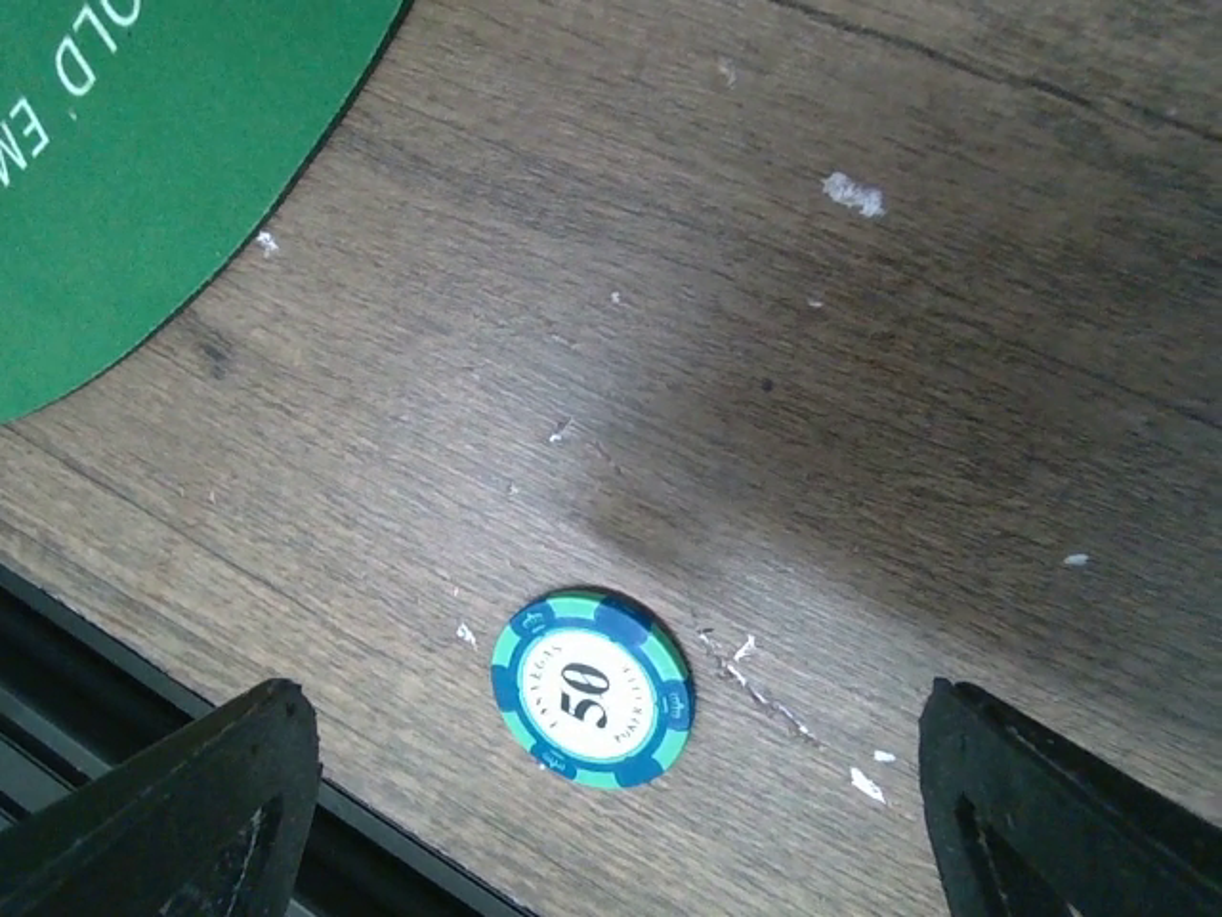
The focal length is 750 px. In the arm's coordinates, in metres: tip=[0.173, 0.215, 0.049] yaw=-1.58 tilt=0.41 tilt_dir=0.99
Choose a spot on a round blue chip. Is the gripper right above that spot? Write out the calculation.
Round blue chip: pixel (592, 682)
Where the gripper would land: (694, 610)
Error right in the image ≈ -0.019 m
Error up in the image ≈ -0.016 m
Image right, in the arm's axes = (cos(yaw), sin(yaw)) = (cos(-1.58), sin(-1.58)) = (-0.009, -1.000)
Image up, in the arm's axes = (-sin(yaw), cos(yaw)) = (1.000, -0.009)
Move = error right * image right + error up * image up = -0.019 * (-0.009, -1.000) + (-0.016) * (1.000, -0.009) = (-0.016, 0.019) m
Target = tip + move = (0.173, 0.215) + (-0.016, 0.019) = (0.157, 0.234) m
Distance to move = sqrt((-0.016)^2 + 0.019^2) = 0.025 m
Lined up (within 0.02 m)? 0.025 >= 0.02, so no
